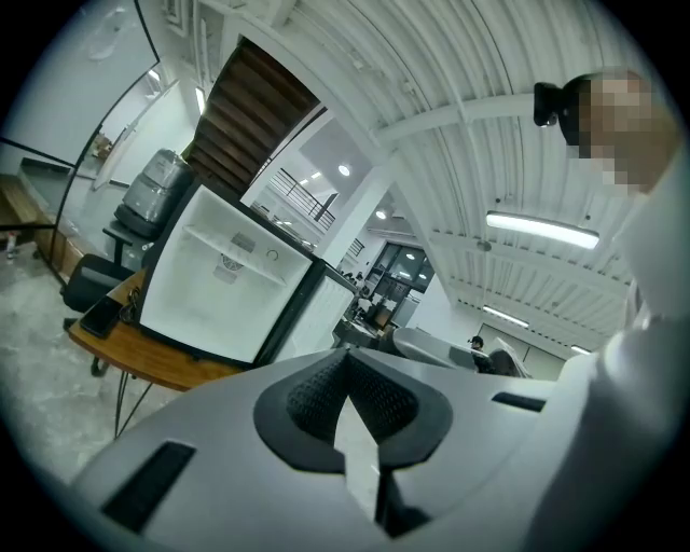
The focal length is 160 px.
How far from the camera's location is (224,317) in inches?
22.86

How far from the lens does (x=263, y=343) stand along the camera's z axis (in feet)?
1.66

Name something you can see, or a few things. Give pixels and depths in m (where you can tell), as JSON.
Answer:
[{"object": "thin white shelf", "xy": [240, 253]}, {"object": "fridge", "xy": [221, 285], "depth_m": 0.553}]

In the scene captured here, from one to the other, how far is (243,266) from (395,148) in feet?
6.84

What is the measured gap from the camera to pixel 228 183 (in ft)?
6.65

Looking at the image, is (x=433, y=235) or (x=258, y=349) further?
(x=433, y=235)

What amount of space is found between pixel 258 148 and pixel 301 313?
2.60 m

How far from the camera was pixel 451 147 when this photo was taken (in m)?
1.20

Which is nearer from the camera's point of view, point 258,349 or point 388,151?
point 258,349

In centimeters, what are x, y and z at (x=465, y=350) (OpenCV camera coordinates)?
(10.5, 6.8, 11.6)

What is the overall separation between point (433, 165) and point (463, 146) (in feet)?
1.50

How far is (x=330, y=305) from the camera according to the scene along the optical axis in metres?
0.69

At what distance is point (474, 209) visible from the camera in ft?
5.59

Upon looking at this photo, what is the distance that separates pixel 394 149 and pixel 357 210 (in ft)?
3.17

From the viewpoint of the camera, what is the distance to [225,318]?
584 millimetres

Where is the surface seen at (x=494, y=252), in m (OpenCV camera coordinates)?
(2.269, -0.323, 1.960)

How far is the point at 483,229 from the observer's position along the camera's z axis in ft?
5.95

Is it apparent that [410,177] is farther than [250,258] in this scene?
Yes
